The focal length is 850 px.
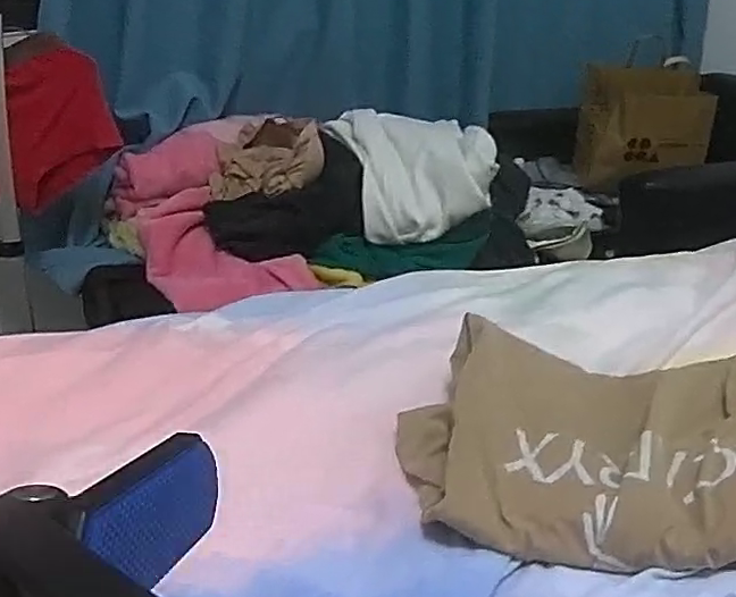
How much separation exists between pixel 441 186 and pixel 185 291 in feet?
1.470

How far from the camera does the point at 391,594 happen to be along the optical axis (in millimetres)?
457

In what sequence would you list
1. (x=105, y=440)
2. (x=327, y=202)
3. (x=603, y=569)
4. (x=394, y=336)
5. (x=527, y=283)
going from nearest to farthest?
(x=603, y=569)
(x=105, y=440)
(x=394, y=336)
(x=527, y=283)
(x=327, y=202)

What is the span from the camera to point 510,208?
1.484 metres

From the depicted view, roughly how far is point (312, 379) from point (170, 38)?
119.8 cm

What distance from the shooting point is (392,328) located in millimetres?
731

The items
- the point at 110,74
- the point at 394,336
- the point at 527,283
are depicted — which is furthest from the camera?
the point at 110,74

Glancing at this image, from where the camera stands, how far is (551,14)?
194.6 cm

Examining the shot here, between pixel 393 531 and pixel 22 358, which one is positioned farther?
pixel 22 358

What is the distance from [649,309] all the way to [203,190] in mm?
918

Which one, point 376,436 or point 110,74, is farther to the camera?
point 110,74

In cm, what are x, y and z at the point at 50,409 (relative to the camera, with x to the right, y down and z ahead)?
(-24.6, 8.7, 62.0)

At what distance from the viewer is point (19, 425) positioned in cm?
59.7

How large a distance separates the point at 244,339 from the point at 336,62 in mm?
1224

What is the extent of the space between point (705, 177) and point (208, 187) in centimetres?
87.4

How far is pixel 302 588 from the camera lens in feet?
1.518

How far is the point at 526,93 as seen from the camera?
1.988 meters

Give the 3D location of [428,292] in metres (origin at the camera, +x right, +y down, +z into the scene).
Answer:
(0.060, -0.006, 0.839)

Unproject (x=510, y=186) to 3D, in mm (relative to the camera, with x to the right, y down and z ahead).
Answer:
(255, -201, 1501)

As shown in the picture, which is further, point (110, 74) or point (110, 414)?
point (110, 74)

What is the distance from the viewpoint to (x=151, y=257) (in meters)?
1.422

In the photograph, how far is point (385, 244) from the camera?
1.398 m

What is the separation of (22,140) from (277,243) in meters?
0.469
